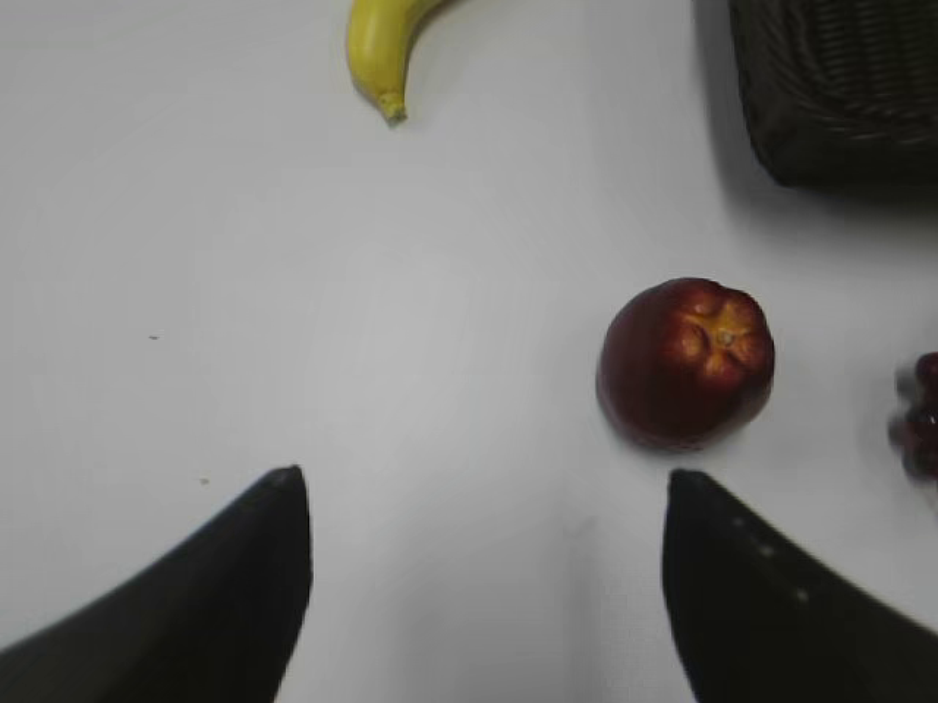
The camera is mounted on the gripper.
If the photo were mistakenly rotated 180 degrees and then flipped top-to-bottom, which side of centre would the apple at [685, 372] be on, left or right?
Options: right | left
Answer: left
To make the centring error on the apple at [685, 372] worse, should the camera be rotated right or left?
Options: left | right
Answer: left
